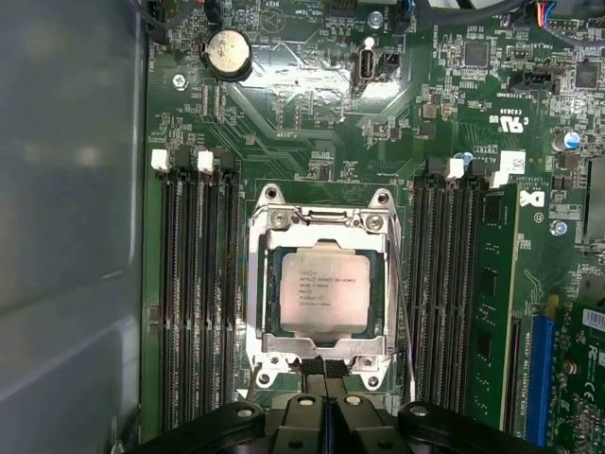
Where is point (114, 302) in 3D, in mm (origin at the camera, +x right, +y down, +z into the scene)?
(-84, 32, 167)

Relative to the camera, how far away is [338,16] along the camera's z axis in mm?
186

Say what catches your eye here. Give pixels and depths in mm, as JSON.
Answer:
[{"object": "socket", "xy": [257, 283], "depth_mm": 188}]

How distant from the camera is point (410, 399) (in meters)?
0.196

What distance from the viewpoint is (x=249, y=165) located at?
18.8 centimetres

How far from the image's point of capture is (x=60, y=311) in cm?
12.6

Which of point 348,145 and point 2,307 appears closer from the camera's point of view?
point 2,307

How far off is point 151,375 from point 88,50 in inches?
5.92

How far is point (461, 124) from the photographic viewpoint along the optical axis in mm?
191

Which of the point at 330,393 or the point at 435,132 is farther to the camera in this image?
the point at 435,132

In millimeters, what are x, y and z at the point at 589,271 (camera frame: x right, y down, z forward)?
(153, 21, 197)

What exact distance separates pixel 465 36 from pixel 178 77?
0.481 ft

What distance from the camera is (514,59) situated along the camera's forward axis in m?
0.191

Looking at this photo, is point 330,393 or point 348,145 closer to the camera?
point 330,393

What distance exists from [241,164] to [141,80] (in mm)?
63

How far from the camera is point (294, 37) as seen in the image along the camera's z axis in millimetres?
186

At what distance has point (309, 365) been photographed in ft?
0.522

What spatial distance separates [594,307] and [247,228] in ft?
0.532
